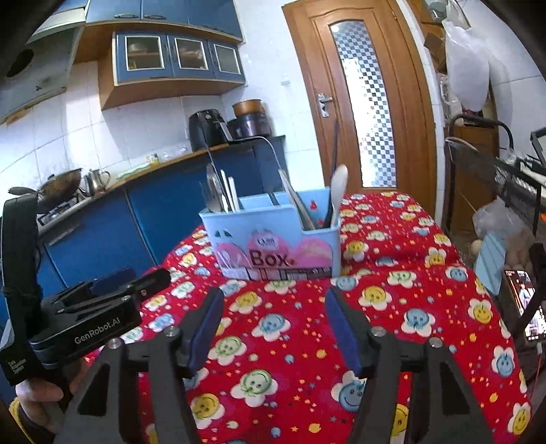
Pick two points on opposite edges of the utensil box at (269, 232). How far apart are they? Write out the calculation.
Actual size ~ 12.2 cm
Endpoints: (269, 197), (270, 280)
Apparent size = sqrt((270 - 269)**2 + (280 - 197)**2) = 83 px
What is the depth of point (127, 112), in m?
0.905
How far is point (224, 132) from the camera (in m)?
1.158
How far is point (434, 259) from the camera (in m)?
0.256
